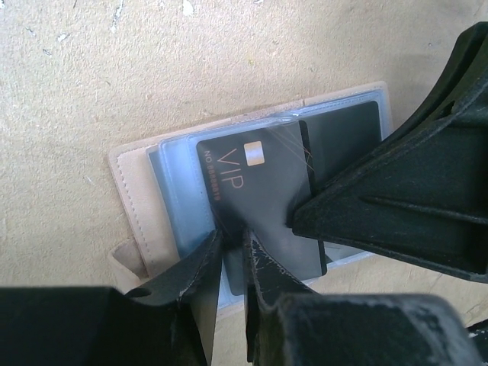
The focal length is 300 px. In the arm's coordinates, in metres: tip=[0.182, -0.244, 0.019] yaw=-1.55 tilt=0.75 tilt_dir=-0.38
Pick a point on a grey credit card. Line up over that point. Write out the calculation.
Grey credit card: at (258, 171)
Where the gripper would land: (229, 233)
Gap right in the picture ≈ 0.015 m
Gap up in the picture ≈ 0.032 m
Picture right, in the arm's axes = (cos(yaw), sin(yaw)) = (cos(-1.55), sin(-1.55)) = (0.021, -1.000)
Picture up, in the arm's axes = (-sin(yaw), cos(yaw)) = (1.000, 0.021)
Move = gap right × picture right + gap up × picture up = 0.015 × (0.021, -1.000) + 0.032 × (1.000, 0.021) = (0.032, -0.014) m
Goal = tip + move = (0.182, -0.244) + (0.032, -0.014) = (0.214, -0.258) m
Distance to move = √(0.032² + (-0.014)²) = 0.035 m
Lined up before moving (within 0.02 m)? 0.035 ≥ 0.02, so no
